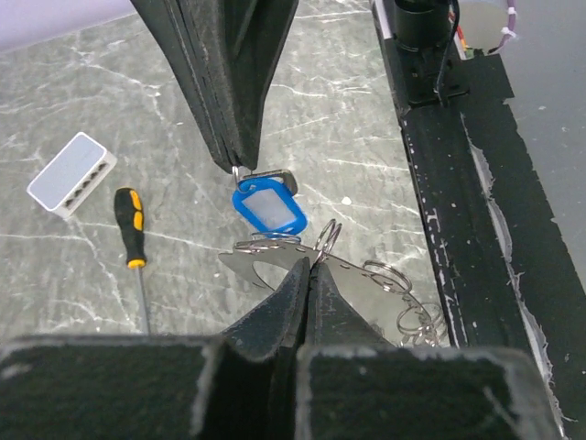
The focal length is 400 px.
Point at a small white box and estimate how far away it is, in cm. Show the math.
Position in the image: (81, 165)
Edge pixels: (43, 207), (99, 144)
Size in pixels = sqrt((99 - 43)^2 + (207 - 144)^2) = 84 px
Real size ≈ 10.4 cm
Distance from the camera = focal length * real size / size in pixels = 400 * 10.4 / 84 = 49.5 cm
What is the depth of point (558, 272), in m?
0.35
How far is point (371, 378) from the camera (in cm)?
3.2
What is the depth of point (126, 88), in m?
0.58
